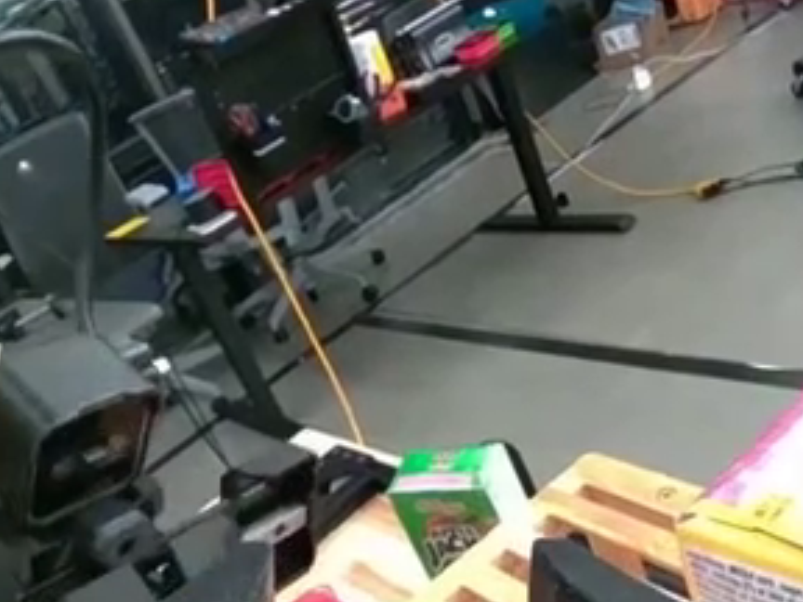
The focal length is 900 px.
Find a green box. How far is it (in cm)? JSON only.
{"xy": [455, 489], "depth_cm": 55.7}
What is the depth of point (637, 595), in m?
0.088
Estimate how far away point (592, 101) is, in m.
4.546
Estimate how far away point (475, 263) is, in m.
3.509
